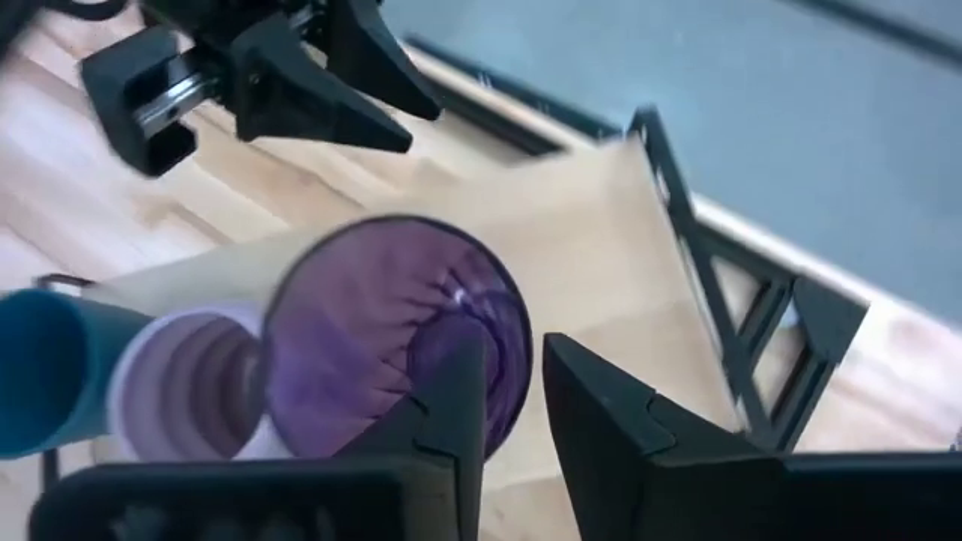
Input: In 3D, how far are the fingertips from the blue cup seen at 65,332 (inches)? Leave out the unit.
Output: 11.3
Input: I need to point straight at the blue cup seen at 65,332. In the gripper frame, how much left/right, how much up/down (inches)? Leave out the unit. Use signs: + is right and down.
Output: (-9.4, 2.8)
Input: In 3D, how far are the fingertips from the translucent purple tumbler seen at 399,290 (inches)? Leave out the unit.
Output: 2.5
